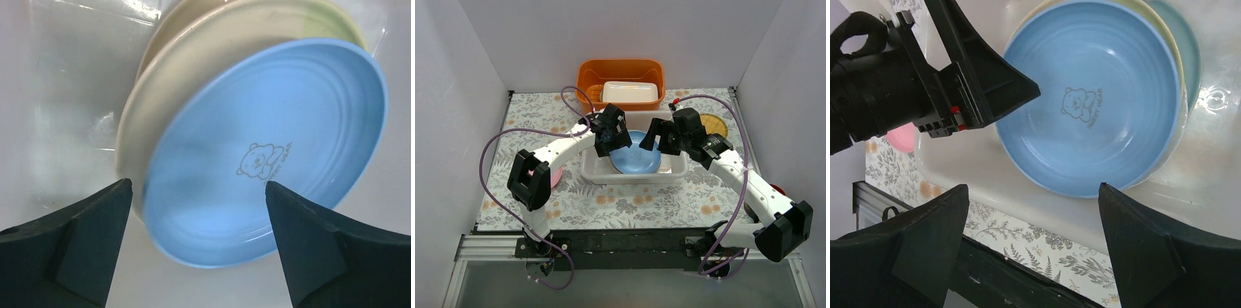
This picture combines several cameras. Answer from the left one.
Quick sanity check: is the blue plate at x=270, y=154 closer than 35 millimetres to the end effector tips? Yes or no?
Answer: no
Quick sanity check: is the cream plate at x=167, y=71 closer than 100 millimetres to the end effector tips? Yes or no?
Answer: yes
